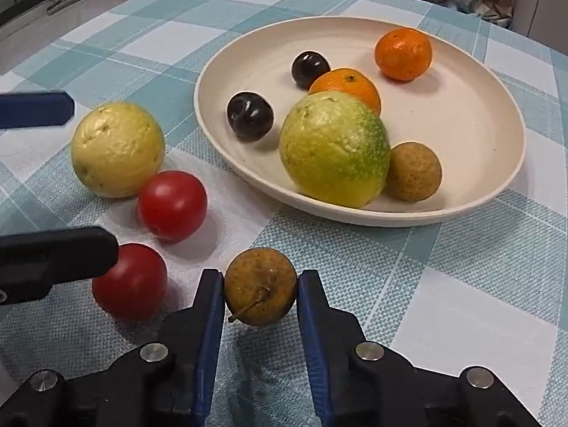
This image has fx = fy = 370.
Reading the image from its top edge downward, does the brown fruit at (x=259, y=277) come before the red tomato at (x=173, y=202)? No.
Shove the brown fruit at (x=259, y=277) toward the red tomato at (x=173, y=202): does it go left or right in this picture? Left.
A list of the two items meant to run from left to right was accidentally written right to left. Which item heads that mistaken list, the red tomato at (x=173, y=202) or the brown fruit at (x=259, y=277)? The brown fruit.
